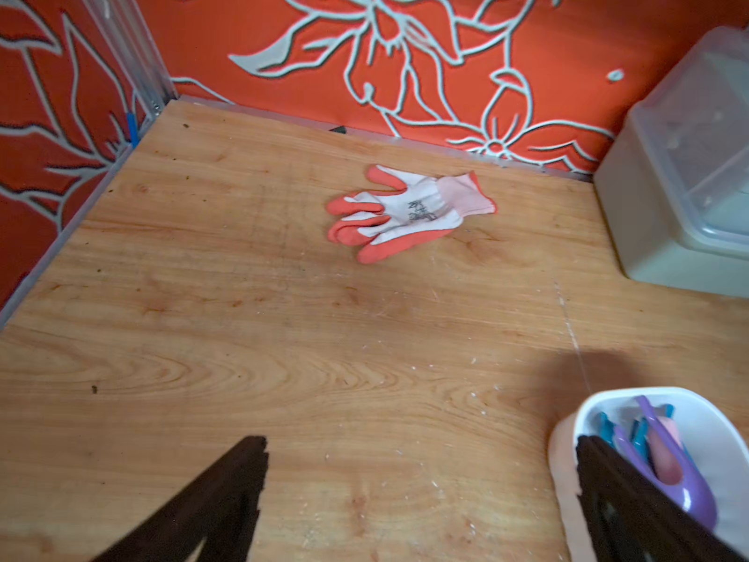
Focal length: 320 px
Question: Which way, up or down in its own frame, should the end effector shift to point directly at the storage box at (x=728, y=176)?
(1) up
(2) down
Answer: (1) up

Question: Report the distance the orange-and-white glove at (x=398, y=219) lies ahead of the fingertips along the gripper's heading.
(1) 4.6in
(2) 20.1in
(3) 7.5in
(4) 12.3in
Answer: (4) 12.3in

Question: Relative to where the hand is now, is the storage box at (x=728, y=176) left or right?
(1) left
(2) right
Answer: (2) right

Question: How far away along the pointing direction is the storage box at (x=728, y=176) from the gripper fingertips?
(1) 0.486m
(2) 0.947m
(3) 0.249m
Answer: (3) 0.249m

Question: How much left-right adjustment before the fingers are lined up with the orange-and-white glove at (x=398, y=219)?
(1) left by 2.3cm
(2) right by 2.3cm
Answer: (1) left by 2.3cm

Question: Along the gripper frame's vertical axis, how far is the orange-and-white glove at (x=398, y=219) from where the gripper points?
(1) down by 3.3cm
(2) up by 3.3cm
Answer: (1) down by 3.3cm

